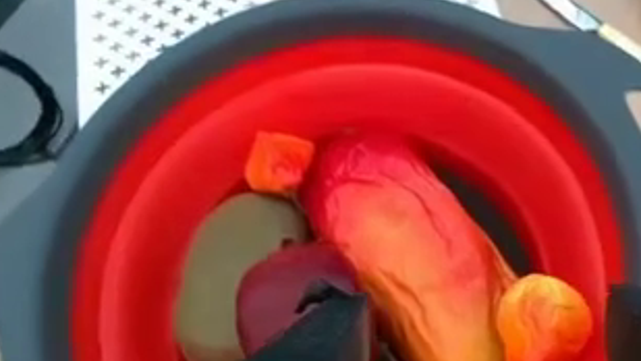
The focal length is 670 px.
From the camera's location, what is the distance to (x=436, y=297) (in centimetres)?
22.3

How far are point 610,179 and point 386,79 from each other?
0.097 m

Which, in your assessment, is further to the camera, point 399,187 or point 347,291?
point 399,187

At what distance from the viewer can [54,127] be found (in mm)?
1539

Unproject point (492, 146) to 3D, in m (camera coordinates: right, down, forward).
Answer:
(0.067, -0.013, 0.256)

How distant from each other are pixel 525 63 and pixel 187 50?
12.2 cm

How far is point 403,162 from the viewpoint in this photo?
24.8 cm

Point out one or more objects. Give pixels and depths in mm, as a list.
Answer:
- red bowl [559,185]: 236 mm
- dark red ball [297,287]: 201 mm

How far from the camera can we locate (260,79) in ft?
0.876

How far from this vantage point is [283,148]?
0.270 metres

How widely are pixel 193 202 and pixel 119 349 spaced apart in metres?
0.060

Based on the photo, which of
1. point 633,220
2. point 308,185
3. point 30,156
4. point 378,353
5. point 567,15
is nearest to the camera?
point 633,220

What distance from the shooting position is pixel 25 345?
0.702 ft

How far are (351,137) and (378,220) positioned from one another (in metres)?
0.041

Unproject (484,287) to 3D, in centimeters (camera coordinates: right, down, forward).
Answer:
(5.6, 3.6, 22.3)

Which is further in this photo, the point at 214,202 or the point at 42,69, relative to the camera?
the point at 42,69

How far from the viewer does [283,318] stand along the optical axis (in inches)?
7.75

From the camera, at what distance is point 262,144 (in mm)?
271
